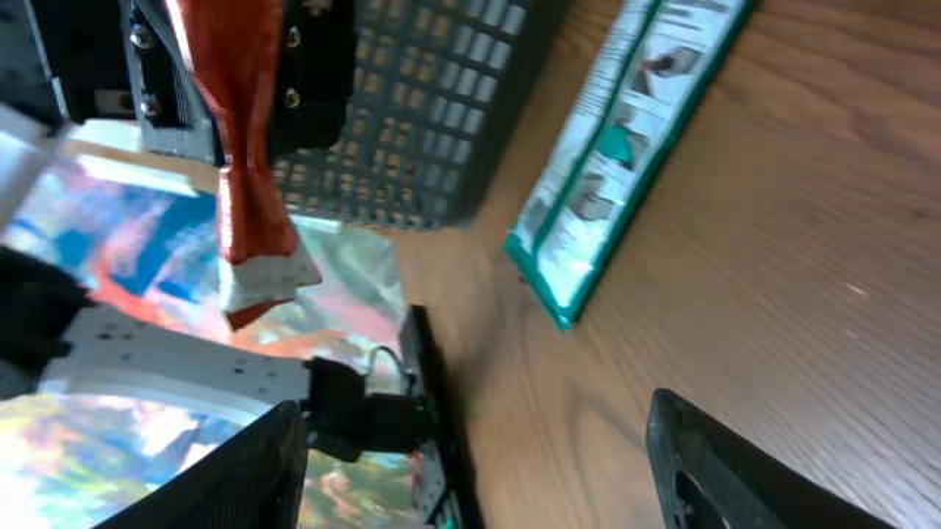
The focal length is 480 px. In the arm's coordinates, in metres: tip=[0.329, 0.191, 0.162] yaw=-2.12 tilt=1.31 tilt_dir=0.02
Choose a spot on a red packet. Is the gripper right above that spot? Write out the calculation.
Red packet: at (227, 30)
Spot straight below the gripper: (931, 481)
Offset right in the picture ≈ 0.005 m, after correcting for the viewing angle (in raw pixels, the point is left of the landing spot)
Offset up in the picture ≈ 0.082 m
Picture right, in the arm's axes = (cos(yaw), sin(yaw)) = (cos(-2.12), sin(-2.12)) = (-0.522, -0.853)
Picture up, in the arm's axes = (-sin(yaw), cos(yaw)) = (0.853, -0.522)
Move = offset right × picture right + offset up × picture up = 0.005 × (-0.522, -0.853) + 0.082 × (0.853, -0.522) = (0.067, -0.047) m
Goal = tip + move = (0.329, 0.191) + (0.067, -0.047) = (0.396, 0.144) m
Length of the move = √(0.067² + (-0.047)²) = 0.082 m
Lined up (within 0.02 m)? 0.082 ≥ 0.02, so no
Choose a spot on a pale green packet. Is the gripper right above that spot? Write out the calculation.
Pale green packet: at (606, 160)
Spot straight below the gripper: (931, 481)
Offset right in the picture ≈ -0.098 m
Offset up in the picture ≈ 0.214 m
Picture right, in the arm's axes = (cos(yaw), sin(yaw)) = (cos(-2.12), sin(-2.12)) = (-0.522, -0.853)
Picture up, in the arm's axes = (-sin(yaw), cos(yaw)) = (0.853, -0.522)
Move = offset right × picture right + offset up × picture up = -0.098 × (-0.522, -0.853) + 0.214 × (0.853, -0.522) = (0.234, -0.028) m
Goal = tip + move = (0.329, 0.191) + (0.234, -0.028) = (0.563, 0.163) m
Length of the move = √(0.234² + (-0.028)²) = 0.236 m
Lined up (within 0.02 m)? 0.236 ≥ 0.02, so no
